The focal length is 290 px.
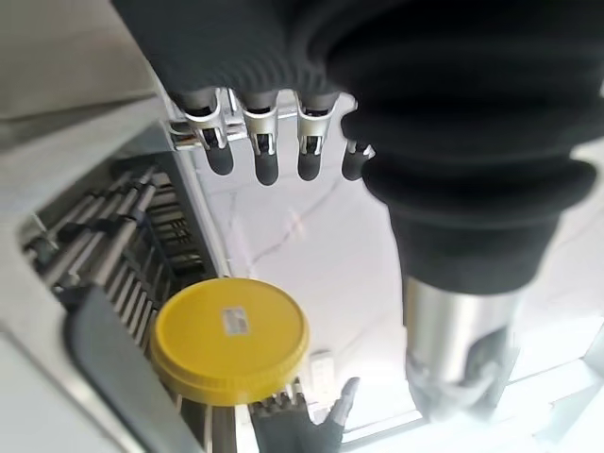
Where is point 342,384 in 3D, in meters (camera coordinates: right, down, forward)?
(0.112, 0.481, 0.987)

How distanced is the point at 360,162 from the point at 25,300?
5.64 inches

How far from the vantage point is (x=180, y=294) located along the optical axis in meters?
0.40

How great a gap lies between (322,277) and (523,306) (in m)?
0.74

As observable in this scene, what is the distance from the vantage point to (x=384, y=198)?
0.07 metres

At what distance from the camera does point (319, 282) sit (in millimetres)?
754

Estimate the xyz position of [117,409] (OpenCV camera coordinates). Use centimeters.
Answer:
(-8.4, 7.3, 12.8)

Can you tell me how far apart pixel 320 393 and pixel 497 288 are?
99.0cm

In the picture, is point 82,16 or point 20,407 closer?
point 20,407

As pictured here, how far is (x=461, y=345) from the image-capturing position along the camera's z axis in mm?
78

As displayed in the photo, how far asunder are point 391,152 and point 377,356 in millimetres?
1011

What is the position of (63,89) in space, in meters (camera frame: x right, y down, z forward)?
(-0.294, -0.183, 0.351)

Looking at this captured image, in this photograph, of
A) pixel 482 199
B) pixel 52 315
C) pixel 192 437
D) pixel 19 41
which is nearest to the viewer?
pixel 482 199

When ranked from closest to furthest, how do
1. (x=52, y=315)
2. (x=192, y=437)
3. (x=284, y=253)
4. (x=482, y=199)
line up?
(x=482, y=199) → (x=52, y=315) → (x=192, y=437) → (x=284, y=253)

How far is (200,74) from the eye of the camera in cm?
7.1

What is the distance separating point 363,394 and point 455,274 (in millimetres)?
1135

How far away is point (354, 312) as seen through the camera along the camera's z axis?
2.753ft

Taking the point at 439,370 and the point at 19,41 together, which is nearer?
the point at 439,370

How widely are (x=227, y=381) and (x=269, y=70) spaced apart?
0.29 metres

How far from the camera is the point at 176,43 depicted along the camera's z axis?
62 mm

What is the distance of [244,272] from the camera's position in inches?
26.85

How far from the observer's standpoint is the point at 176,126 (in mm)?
398

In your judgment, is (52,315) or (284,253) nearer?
(52,315)
